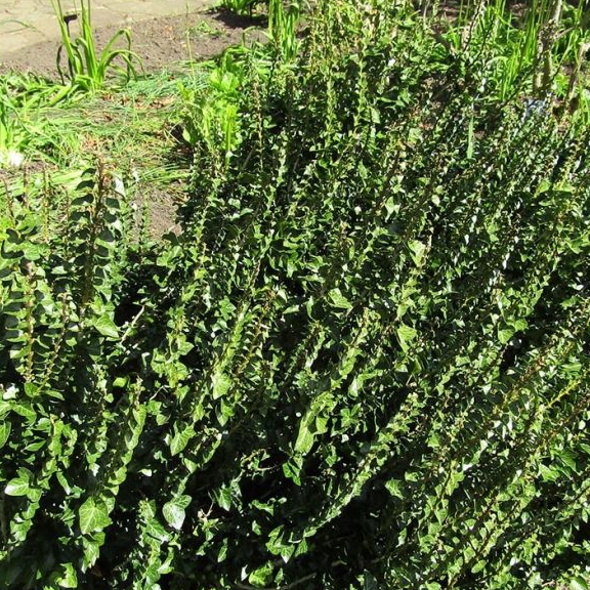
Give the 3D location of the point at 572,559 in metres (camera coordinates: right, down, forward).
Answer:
(0.81, 0.78, 2.19)

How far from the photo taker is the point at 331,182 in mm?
2588

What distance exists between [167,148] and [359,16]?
139 centimetres

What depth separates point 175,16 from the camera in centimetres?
670

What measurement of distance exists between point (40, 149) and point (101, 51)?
1.35 meters

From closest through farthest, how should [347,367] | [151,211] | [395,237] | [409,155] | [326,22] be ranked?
[347,367] → [395,237] → [409,155] → [326,22] → [151,211]

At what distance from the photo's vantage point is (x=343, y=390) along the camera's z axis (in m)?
2.11

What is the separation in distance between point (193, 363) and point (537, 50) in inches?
116

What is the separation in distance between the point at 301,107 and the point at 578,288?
4.06 feet

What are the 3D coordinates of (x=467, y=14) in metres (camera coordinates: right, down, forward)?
(1.20, -1.94, 5.39)

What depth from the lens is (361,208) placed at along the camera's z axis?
111 inches

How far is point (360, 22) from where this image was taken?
3966 millimetres

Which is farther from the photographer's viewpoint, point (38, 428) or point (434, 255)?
point (434, 255)

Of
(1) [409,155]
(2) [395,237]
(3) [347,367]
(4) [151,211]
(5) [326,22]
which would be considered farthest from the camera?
(4) [151,211]

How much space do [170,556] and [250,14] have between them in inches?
213

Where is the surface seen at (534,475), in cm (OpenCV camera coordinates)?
(62, 47, 195)

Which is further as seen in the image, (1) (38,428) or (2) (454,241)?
(2) (454,241)

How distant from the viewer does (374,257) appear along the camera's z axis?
2.53 metres

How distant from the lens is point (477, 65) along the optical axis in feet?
11.0

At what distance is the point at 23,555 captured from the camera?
2.14 meters

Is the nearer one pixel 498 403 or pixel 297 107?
pixel 498 403

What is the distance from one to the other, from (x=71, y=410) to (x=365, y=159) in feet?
4.88

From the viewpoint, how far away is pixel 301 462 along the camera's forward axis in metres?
1.97
